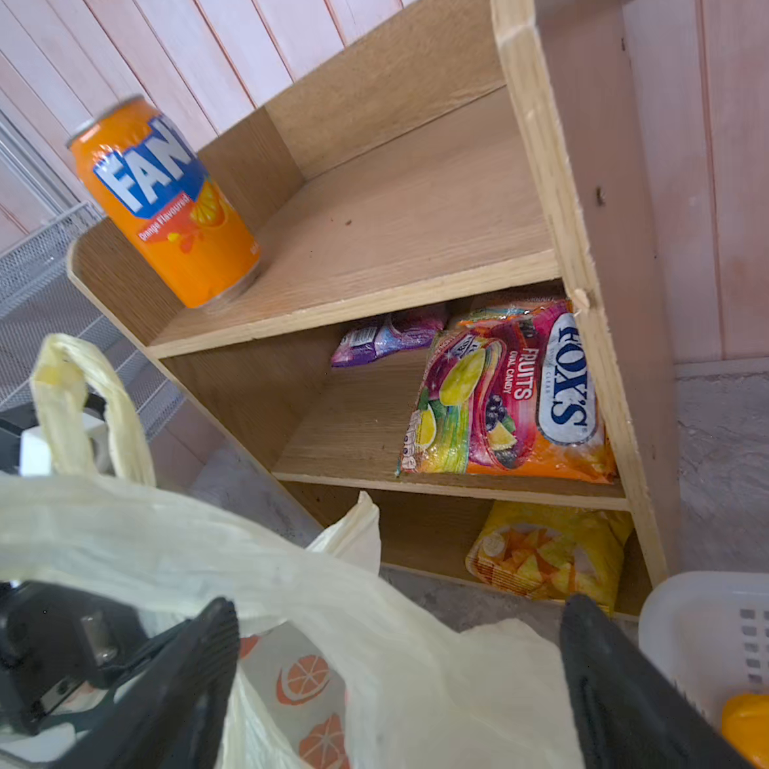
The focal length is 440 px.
Prompt: A crop window starts centred on the image; to move it farther from the yellow packet at x=543, y=551, should it slide left or right?
[1] left [2] right
Response: [1] left

Prompt: If an object at the centre and the plastic bag at x=504, y=415 were listed from left to right, would the plastic bag at x=504, y=415 be listed before or after the centre object?
[1] before [2] after
Response: [2] after

